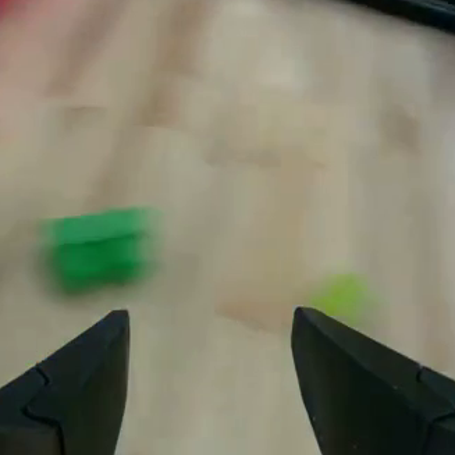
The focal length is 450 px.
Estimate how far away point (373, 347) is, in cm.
8.3
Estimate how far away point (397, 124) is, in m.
0.409
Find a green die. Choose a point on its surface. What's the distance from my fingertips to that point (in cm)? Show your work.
Where the fingertips would meet: at (215, 327), depth ≈ 11.0 cm
Green die: at (96, 242), depth ≈ 26.0 cm
Forward = object depth - fingertip depth = 26.0 - 11.0 = 15.0 cm
Right of the fingertips ≈ -5.4 cm
Down from the fingertips ≈ -2.2 cm
Distance = √(forward² + right² + down²) = √(15.0² + (-5.4)² + (-2.2)²) = 16.1 cm
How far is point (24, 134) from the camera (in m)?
0.332
